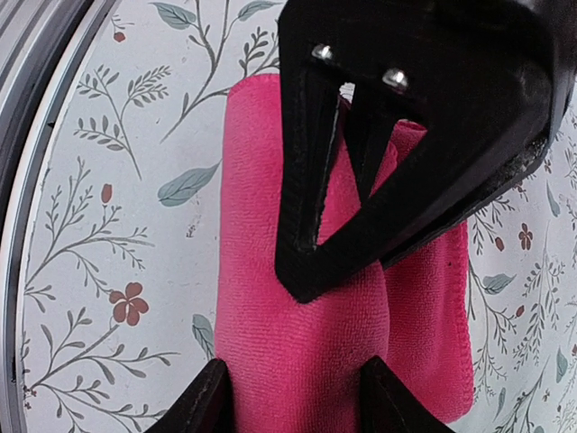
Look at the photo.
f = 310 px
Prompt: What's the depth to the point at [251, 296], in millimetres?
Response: 86mm from the camera.

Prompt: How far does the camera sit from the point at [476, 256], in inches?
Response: Looks like 5.9in.

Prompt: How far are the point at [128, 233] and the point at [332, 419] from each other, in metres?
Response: Straight line: 0.106m.

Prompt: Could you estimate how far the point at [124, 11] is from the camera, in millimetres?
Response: Around 132mm.

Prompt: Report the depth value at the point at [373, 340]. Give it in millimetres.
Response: Maybe 82mm.

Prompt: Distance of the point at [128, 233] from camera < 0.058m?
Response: nope

